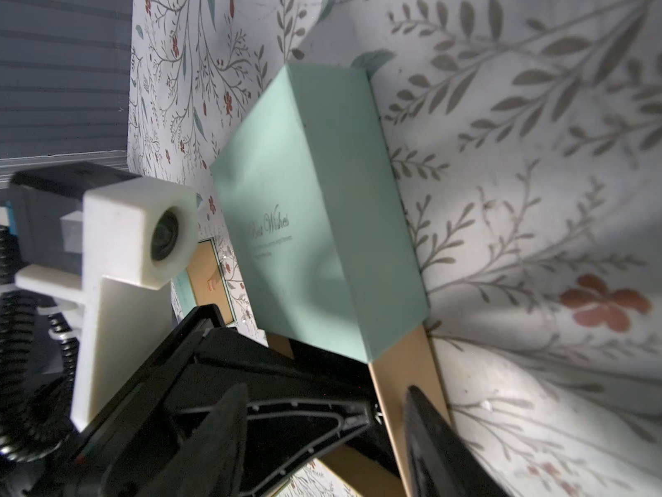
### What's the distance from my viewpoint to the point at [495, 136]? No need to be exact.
Looks like 8 centimetres.

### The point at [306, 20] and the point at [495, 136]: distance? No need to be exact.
approx 9 centimetres

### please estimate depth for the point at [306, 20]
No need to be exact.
Approximately 12 centimetres.

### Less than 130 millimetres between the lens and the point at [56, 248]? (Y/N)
Y

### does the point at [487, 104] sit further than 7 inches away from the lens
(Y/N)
N

